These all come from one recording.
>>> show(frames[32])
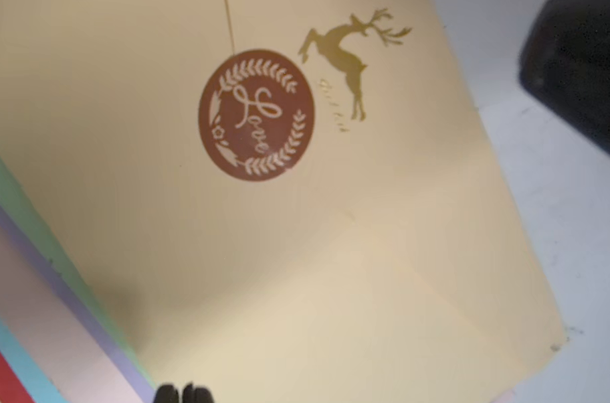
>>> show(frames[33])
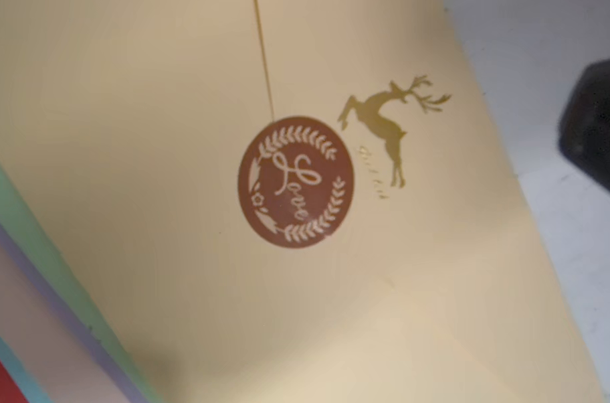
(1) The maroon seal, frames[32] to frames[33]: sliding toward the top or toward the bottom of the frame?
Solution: toward the bottom
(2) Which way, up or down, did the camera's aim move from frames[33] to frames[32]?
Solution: down
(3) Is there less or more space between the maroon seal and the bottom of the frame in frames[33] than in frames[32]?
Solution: less
